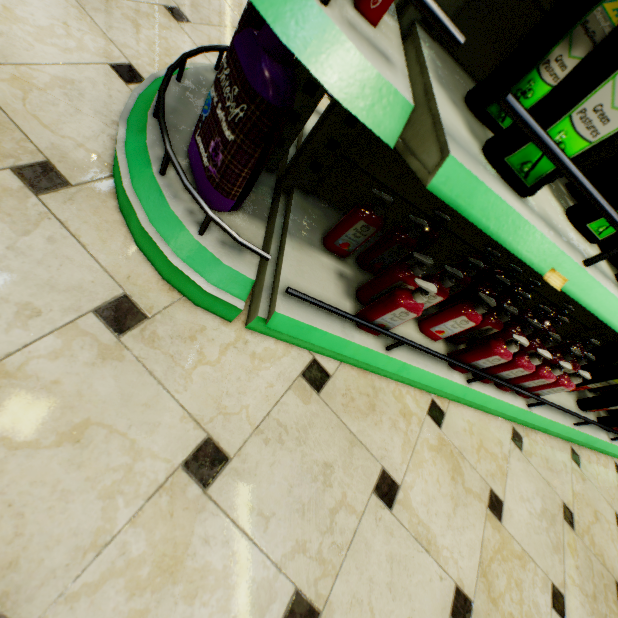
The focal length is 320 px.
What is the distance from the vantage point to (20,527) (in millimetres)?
591

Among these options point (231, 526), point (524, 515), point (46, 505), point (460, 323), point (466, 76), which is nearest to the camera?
point (46, 505)

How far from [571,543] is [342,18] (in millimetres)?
2236

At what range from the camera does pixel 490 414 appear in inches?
63.4

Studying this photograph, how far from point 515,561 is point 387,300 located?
1211mm

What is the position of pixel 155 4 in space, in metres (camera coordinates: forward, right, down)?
(1.46, -0.71, -1.41)

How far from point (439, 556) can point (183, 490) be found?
0.90 metres

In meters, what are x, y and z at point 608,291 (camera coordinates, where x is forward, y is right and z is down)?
(0.74, 0.69, -0.04)

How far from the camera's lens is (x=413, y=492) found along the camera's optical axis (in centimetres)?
114

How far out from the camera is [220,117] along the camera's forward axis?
0.78m

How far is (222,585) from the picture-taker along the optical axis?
73 centimetres

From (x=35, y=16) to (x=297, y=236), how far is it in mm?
1149

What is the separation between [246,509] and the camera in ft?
2.68

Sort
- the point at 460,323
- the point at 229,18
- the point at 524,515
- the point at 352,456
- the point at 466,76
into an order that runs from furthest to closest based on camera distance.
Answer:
1. the point at 229,18
2. the point at 524,515
3. the point at 460,323
4. the point at 352,456
5. the point at 466,76

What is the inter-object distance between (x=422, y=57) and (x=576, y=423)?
1.96m

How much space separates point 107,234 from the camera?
904 millimetres

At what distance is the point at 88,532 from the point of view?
0.64m

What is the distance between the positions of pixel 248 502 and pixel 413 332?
0.83 m

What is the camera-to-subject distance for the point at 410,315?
1.00 metres

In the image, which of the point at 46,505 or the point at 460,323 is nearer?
the point at 46,505

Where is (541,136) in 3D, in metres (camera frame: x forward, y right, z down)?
(0.48, 0.35, -0.26)

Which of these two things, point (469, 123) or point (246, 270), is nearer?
point (469, 123)
